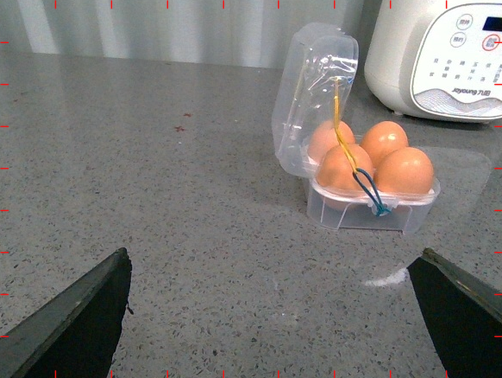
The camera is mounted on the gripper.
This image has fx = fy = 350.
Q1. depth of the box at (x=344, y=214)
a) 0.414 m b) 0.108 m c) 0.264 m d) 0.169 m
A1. c)

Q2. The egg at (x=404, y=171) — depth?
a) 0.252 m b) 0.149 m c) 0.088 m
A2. a)

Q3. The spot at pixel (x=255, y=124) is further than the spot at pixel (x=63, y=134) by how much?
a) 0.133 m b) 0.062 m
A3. b)

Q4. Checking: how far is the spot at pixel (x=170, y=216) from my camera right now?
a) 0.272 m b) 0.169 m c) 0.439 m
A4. a)

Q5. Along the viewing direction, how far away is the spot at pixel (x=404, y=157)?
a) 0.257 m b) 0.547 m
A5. a)

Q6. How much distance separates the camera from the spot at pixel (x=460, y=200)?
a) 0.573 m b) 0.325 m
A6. b)

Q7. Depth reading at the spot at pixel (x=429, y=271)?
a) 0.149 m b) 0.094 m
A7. b)

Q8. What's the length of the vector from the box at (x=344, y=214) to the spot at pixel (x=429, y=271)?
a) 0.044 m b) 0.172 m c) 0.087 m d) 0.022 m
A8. b)

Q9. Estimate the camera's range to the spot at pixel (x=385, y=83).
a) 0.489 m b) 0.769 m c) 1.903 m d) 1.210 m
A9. a)

